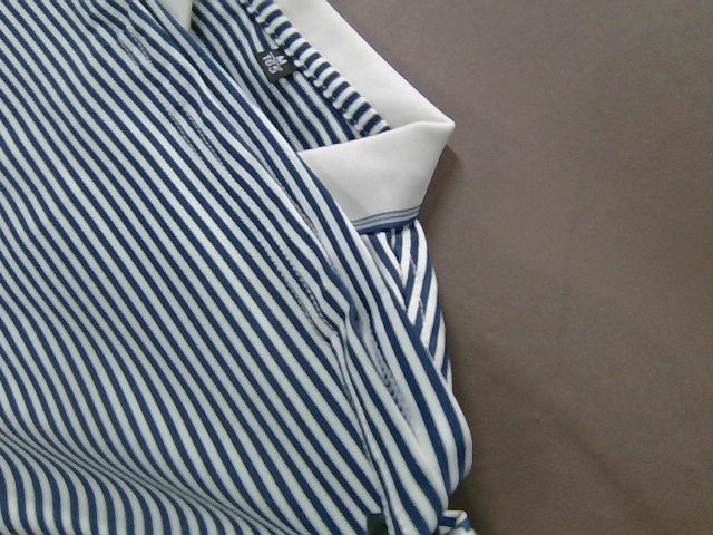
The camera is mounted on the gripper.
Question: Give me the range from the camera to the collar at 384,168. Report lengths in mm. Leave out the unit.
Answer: 216

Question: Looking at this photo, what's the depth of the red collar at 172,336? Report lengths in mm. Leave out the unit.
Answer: not in view

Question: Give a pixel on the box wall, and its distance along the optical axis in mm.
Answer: not in frame

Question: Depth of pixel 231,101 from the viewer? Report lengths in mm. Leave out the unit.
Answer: 233

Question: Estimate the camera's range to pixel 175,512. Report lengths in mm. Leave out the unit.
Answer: 213

